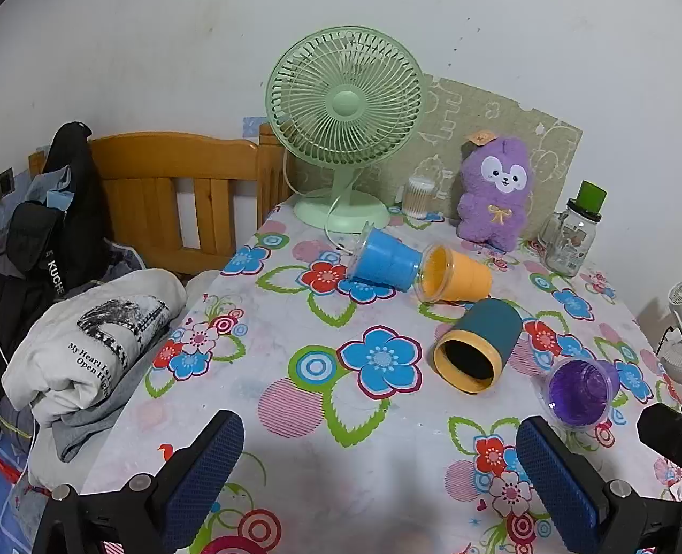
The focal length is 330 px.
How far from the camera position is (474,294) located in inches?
15.29

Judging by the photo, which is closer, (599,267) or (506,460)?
(506,460)

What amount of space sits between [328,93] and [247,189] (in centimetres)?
37.2

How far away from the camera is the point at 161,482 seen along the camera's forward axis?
64 mm

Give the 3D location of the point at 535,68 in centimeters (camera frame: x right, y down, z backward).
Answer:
(35.5, -42.4, -46.2)

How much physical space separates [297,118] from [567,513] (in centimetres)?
47.8

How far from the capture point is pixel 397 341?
34.1cm

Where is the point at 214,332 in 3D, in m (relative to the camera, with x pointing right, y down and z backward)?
(-0.134, 0.055, -0.324)

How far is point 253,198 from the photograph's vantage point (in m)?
0.71

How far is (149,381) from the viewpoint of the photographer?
26.0 cm

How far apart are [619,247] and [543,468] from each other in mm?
827

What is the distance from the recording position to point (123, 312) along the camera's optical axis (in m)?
0.45

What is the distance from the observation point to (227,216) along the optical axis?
72.1 centimetres

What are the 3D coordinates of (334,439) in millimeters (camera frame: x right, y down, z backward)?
(-7, 129, -239)

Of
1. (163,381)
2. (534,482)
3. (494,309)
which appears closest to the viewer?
(534,482)

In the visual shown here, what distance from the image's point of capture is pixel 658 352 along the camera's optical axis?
0.54 m

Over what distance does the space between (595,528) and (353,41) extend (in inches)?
19.43

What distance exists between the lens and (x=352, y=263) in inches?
15.99

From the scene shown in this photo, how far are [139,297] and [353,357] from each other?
16.69 inches

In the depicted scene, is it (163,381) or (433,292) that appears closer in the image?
(163,381)

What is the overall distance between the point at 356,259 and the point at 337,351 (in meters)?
0.12

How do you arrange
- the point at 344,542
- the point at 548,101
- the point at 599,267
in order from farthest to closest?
the point at 599,267, the point at 548,101, the point at 344,542

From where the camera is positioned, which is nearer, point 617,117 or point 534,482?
point 534,482
